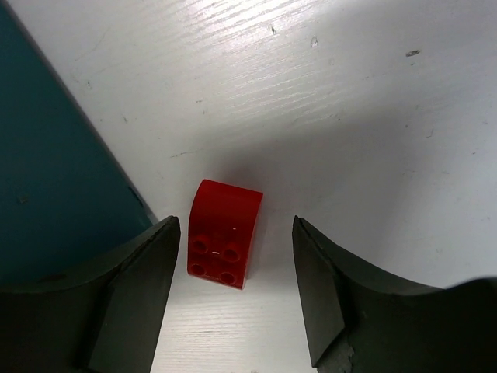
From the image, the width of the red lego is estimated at 3.1 cm.
